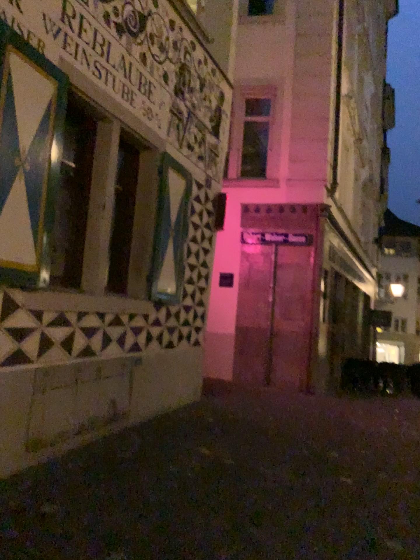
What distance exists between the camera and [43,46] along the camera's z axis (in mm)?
3318

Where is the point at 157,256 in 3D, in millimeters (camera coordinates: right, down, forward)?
(-543, -189, 4930)

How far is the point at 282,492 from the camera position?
11.1ft

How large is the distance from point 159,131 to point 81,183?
1.15 metres

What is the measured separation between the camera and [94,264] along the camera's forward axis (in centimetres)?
417

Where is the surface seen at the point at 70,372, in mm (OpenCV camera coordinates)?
(-1123, 791, 3785)

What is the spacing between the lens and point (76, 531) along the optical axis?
2529mm

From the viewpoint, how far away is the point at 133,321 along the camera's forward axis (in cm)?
472

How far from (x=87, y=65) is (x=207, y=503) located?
3.40m

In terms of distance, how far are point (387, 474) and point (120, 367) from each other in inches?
99.6

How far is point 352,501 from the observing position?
130 inches

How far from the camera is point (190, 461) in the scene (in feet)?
12.5

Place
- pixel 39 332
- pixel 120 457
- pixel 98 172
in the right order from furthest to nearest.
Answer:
pixel 98 172, pixel 120 457, pixel 39 332

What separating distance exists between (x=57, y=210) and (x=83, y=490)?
1.94 m

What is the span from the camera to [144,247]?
193 inches

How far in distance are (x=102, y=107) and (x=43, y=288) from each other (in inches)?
66.1

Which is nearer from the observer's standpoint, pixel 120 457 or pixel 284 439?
pixel 120 457

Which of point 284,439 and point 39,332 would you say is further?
point 284,439

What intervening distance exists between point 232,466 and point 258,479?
30cm

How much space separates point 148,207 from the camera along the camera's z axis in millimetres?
4922

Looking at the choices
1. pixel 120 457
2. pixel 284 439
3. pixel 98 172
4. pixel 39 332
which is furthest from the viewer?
pixel 284 439

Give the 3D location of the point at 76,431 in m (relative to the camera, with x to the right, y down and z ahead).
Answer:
(-1.09, 1.29, 3.85)

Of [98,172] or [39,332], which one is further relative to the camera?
[98,172]
